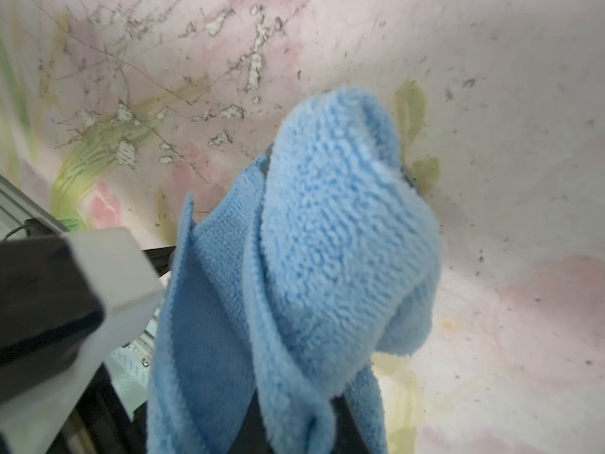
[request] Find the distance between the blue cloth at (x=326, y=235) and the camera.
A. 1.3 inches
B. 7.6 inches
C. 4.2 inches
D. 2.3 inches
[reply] D. 2.3 inches
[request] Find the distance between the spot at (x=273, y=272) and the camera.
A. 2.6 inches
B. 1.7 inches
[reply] A. 2.6 inches
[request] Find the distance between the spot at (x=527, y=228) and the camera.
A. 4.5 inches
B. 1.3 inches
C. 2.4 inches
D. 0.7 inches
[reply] A. 4.5 inches
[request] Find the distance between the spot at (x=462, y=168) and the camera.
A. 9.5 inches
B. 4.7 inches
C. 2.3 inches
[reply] B. 4.7 inches
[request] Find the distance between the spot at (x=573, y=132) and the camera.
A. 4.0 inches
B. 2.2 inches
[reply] A. 4.0 inches
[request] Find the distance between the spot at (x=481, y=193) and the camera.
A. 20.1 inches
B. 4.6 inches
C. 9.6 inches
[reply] B. 4.6 inches
